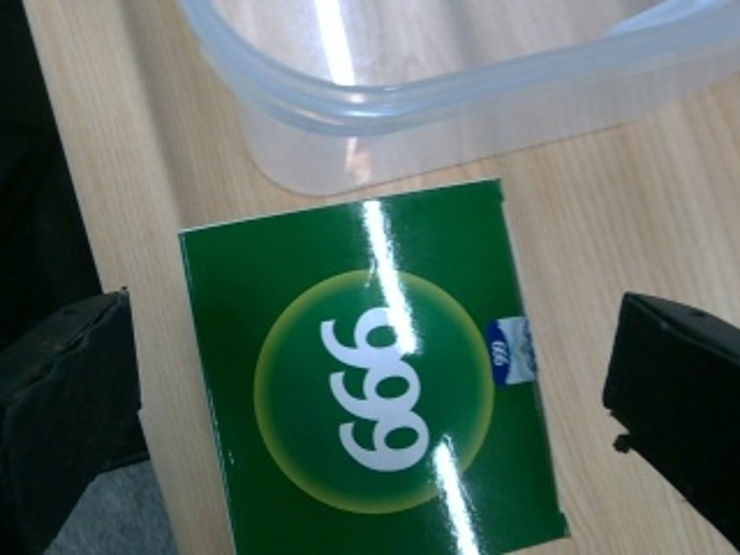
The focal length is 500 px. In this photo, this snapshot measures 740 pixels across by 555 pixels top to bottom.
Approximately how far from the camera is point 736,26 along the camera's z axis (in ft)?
0.394

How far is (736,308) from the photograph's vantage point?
21.6cm

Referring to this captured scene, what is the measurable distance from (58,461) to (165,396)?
11.5 cm

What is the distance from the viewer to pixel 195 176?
180 millimetres

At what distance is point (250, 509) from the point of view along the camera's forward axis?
4.20 inches

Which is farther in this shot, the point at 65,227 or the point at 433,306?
the point at 65,227

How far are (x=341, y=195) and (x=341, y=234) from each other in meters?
0.080

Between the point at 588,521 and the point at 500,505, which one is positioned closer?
the point at 500,505

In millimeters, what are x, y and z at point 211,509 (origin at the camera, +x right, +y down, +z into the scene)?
(-56, 83, 173)

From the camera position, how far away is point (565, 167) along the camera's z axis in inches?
8.09

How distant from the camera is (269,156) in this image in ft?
0.603

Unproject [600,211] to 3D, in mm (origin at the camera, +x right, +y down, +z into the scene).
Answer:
(90, -26, 207)

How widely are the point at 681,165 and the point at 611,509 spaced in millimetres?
140

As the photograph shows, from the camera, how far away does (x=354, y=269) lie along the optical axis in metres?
0.113

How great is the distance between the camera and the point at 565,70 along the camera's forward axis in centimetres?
11.6

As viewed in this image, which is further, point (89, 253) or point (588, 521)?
point (89, 253)

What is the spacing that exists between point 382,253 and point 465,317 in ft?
0.079

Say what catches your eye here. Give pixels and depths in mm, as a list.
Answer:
- yellow-green circle (373, 375): 113 mm
